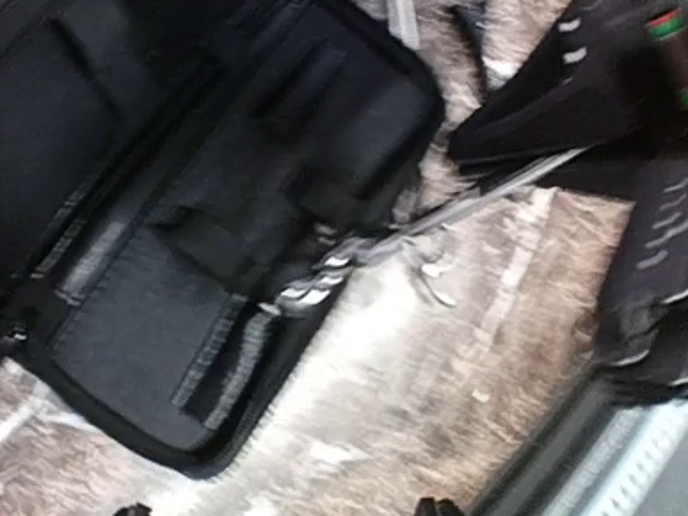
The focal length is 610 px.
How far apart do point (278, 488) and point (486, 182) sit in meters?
0.164

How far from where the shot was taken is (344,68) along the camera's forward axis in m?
0.278

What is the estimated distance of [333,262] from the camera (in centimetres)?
26.7

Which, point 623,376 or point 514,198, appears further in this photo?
point 514,198

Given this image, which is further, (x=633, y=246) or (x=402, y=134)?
(x=402, y=134)

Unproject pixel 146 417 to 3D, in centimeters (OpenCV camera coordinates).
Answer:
(-7.8, 6.5, 23.2)

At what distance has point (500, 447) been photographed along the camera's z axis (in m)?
0.324

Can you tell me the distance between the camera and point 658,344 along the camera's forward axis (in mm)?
107

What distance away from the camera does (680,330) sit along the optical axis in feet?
0.343

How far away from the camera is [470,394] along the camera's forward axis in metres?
0.316

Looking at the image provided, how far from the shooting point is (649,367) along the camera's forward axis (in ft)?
0.355

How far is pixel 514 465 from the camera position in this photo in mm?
328

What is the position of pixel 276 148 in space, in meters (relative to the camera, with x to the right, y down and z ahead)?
(-0.029, -0.047, 0.261)

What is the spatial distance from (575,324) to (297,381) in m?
0.180

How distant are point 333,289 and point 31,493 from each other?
159mm

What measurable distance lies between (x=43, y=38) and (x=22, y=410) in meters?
0.150

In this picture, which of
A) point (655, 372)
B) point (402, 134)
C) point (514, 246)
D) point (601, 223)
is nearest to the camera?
point (655, 372)

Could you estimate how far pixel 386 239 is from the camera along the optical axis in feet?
0.893

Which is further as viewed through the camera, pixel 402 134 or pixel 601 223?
pixel 601 223

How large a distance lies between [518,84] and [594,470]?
0.270m

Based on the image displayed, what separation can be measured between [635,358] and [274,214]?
17.6 cm

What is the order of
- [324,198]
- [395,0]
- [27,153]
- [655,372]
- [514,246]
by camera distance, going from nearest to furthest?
[655,372] → [27,153] → [324,198] → [395,0] → [514,246]

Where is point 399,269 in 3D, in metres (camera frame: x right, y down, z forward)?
(0.027, 0.006, 0.299)
